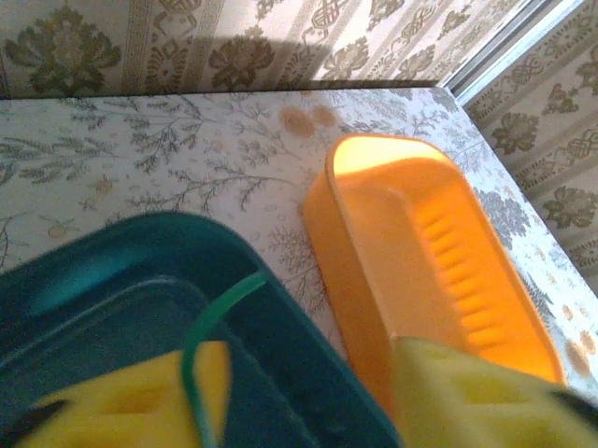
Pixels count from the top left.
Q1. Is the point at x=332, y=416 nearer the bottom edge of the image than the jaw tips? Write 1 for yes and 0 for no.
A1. 1.

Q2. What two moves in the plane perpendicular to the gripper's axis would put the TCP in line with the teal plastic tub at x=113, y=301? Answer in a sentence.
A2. It's 10.9 centimeters left and 5.6 centimeters down in the gripper's frame.

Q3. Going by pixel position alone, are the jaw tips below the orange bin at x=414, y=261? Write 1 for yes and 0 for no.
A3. 1.

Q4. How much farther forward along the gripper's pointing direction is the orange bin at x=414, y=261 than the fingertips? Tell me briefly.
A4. About 22.9 centimeters.

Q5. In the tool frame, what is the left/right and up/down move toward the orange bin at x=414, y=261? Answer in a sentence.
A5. The sideways and vertical offset from the gripper's axis to the orange bin at x=414, y=261 is 10.5 centimeters right and 11.2 centimeters down.

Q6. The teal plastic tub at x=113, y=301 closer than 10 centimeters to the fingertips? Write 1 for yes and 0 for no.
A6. 0

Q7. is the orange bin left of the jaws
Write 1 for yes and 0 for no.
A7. 0

